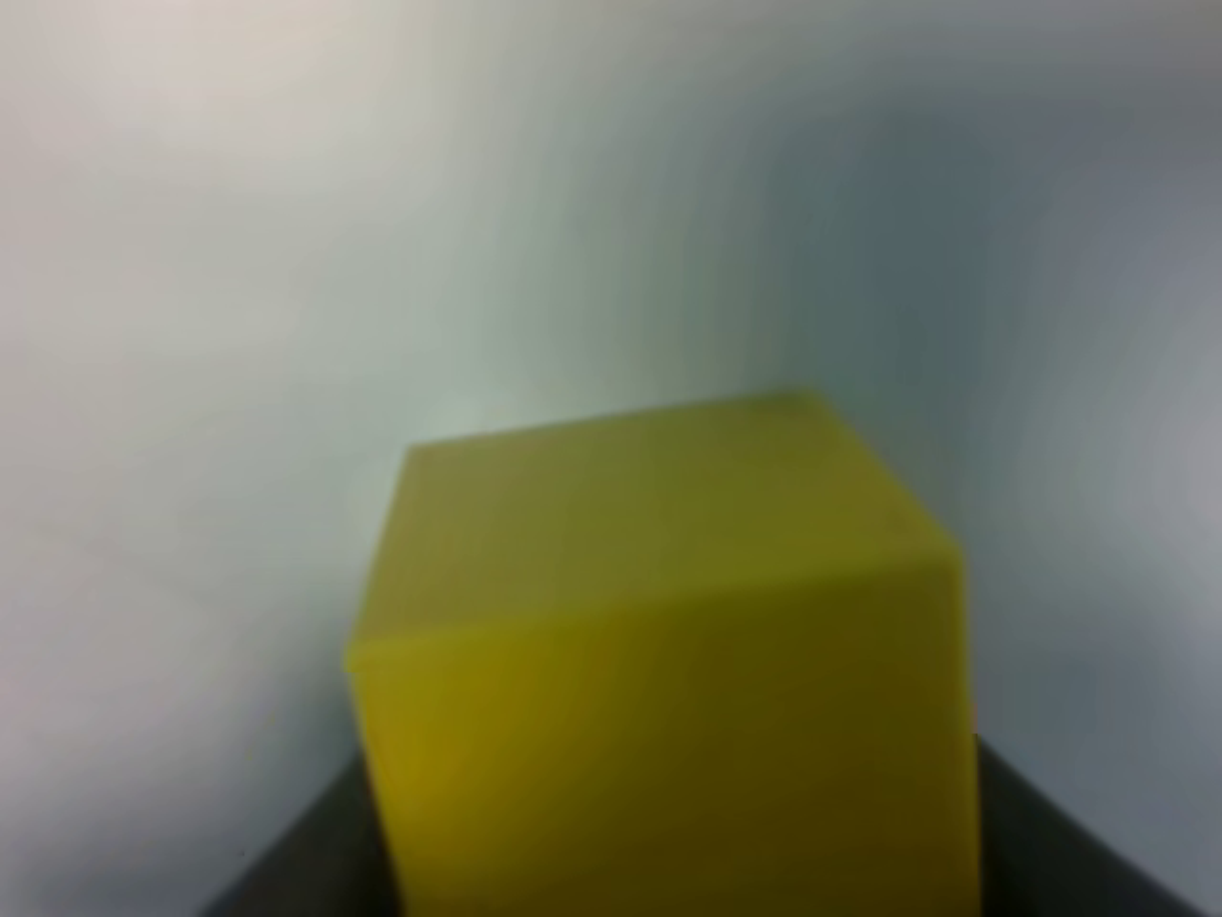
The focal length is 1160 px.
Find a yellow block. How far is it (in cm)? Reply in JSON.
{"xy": [669, 652], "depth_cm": 7.8}
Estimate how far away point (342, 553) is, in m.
0.115
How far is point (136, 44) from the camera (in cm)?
9.9
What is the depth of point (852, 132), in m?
0.108
